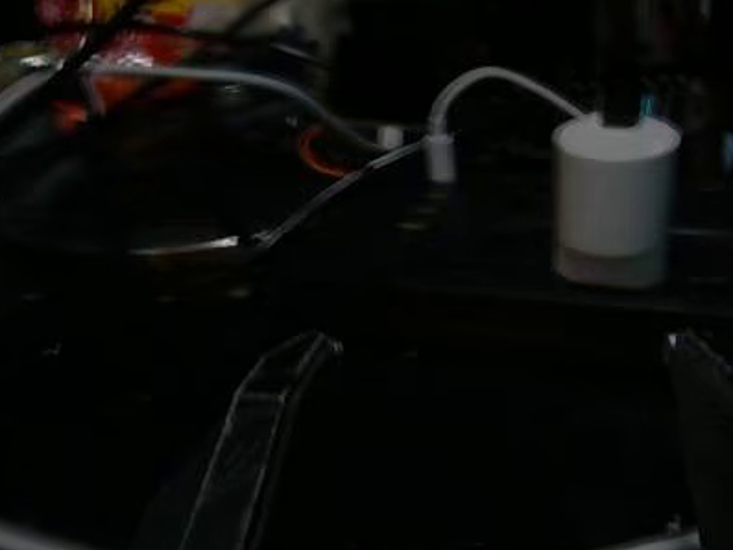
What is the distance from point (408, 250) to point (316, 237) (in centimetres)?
4.1

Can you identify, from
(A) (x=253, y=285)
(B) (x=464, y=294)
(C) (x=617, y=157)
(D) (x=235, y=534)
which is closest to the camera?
(D) (x=235, y=534)

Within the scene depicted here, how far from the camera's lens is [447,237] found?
294 millimetres

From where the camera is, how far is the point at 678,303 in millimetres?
231

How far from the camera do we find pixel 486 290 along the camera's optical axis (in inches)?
10.15

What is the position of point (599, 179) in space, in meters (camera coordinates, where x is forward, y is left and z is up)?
(0.225, -0.072, 0.030)

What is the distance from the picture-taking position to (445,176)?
335mm

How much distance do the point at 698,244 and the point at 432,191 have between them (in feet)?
0.38

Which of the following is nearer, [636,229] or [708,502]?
[708,502]

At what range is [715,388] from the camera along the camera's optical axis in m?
0.09

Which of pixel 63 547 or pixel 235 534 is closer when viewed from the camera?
pixel 235 534

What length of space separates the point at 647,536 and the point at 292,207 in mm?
212

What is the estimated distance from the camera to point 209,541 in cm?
7.0

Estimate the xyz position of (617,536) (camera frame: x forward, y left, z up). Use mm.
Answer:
(194, -67, -70)

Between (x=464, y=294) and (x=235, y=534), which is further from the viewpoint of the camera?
(x=464, y=294)

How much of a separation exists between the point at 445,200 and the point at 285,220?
0.229 ft

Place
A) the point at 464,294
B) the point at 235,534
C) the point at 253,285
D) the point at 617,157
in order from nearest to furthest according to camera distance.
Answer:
the point at 235,534
the point at 617,157
the point at 464,294
the point at 253,285

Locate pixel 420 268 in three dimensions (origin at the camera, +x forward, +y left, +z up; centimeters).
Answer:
(27.7, -2.0, 0.3)

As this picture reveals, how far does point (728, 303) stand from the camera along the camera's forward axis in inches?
8.89

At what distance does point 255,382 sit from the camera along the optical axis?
0.09 meters

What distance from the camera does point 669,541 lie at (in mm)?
186

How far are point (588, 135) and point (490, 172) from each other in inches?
4.27

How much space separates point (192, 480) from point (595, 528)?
151 mm
